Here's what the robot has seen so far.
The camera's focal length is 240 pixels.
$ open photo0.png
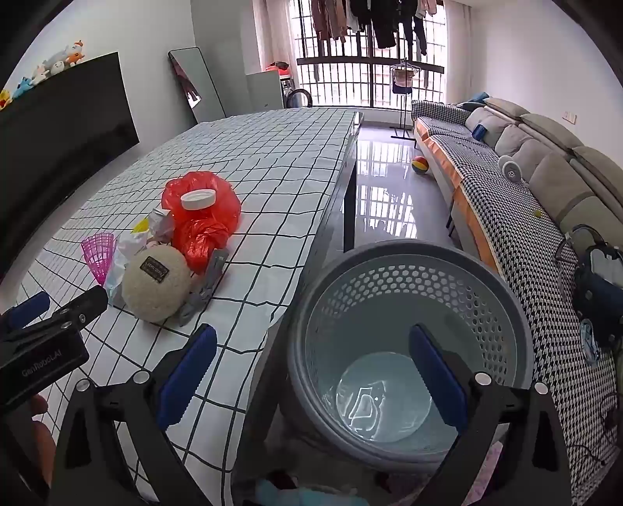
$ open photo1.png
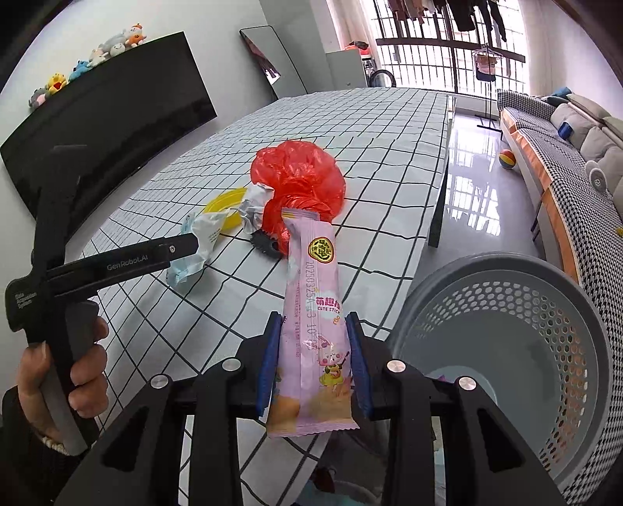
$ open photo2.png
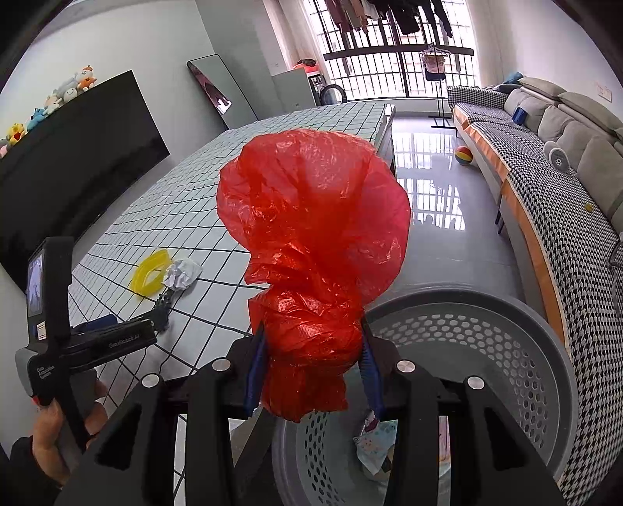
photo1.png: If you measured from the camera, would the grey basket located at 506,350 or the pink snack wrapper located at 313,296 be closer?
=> the pink snack wrapper
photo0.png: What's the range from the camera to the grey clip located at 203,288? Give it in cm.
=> roughly 21 centimeters
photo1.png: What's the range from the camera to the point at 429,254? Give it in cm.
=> roughly 108 centimeters
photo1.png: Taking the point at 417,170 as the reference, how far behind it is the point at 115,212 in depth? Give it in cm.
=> roughly 29 centimeters
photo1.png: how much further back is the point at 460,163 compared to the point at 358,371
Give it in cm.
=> roughly 154 centimeters
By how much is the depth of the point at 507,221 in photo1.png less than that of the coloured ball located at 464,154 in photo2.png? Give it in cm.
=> 51 centimeters
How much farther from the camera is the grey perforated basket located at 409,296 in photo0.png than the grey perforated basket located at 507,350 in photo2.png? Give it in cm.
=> 16 centimeters
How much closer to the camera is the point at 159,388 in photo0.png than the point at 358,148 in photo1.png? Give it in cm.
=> 30 centimeters
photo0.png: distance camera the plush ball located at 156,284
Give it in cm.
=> roughly 17 centimeters
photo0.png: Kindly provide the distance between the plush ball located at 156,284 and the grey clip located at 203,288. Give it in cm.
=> roughly 5 centimeters
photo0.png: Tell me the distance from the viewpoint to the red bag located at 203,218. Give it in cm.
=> roughly 24 centimeters
